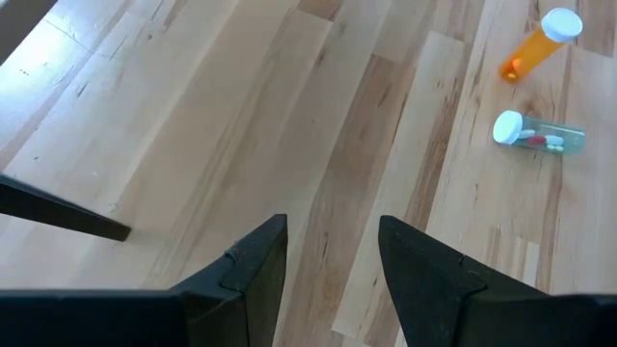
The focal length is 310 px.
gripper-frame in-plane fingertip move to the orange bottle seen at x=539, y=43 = 7 in to the right / 3 in up
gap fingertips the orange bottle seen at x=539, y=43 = 10 in
